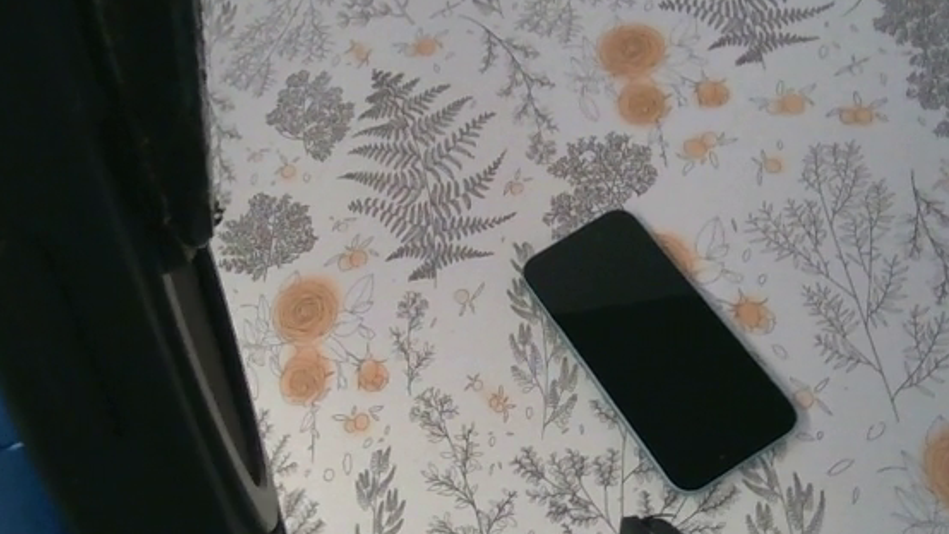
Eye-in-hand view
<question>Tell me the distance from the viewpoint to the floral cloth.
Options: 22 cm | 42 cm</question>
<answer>42 cm</answer>
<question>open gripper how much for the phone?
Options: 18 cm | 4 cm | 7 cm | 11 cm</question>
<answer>7 cm</answer>
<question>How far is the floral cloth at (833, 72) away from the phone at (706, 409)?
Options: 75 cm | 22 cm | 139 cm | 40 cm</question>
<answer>22 cm</answer>
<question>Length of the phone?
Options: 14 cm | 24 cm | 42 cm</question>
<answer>14 cm</answer>
